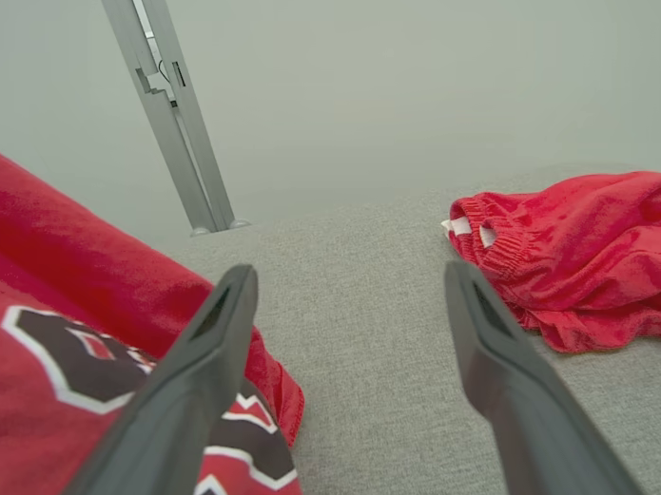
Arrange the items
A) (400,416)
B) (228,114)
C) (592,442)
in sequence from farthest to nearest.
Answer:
(228,114), (400,416), (592,442)

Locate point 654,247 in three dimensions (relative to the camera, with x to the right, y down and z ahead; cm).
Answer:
(18.2, 0.0, 26.0)

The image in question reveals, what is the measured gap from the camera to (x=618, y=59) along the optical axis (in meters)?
0.700

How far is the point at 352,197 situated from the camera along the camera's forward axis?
78.9 centimetres

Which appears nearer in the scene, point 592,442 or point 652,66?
point 592,442

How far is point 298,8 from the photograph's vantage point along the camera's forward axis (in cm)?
63.8

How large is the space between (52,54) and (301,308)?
1.885ft

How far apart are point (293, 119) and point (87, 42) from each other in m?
0.303

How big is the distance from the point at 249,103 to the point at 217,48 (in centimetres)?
8.6

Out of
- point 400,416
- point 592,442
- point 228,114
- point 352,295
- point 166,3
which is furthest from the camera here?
point 228,114

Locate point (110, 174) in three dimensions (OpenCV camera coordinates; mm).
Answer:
(-348, -116, 742)

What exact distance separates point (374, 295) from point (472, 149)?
0.505 metres

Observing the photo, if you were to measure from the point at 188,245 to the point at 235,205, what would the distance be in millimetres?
322

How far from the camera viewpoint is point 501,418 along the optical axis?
7.9 centimetres

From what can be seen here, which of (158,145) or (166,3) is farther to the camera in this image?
(158,145)

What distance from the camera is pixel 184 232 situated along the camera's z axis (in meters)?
0.799

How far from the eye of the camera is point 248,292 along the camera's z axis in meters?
0.101

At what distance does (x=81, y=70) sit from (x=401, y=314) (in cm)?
60.9

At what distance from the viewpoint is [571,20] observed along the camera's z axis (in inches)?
26.31

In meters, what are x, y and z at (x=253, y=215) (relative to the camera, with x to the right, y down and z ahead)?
(-0.130, -0.055, 0.795)

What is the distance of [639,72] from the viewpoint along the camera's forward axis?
2.336 feet

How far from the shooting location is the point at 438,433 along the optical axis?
9.33 inches

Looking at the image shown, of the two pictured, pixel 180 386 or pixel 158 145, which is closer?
pixel 180 386
